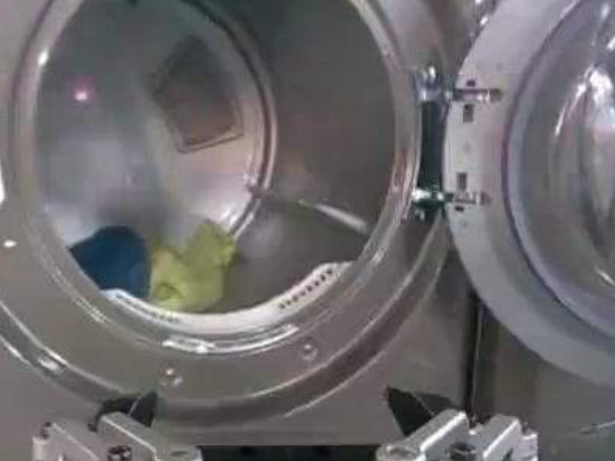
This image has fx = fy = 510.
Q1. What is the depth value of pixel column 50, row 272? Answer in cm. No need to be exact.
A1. approximately 9 cm

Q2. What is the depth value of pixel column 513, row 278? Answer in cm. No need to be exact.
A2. approximately 12 cm

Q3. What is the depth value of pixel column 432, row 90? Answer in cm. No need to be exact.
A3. approximately 12 cm

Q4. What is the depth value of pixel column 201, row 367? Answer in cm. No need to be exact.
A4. approximately 11 cm

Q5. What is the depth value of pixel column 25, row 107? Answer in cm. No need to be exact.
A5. approximately 8 cm

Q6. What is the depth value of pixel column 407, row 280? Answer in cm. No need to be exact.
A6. approximately 12 cm

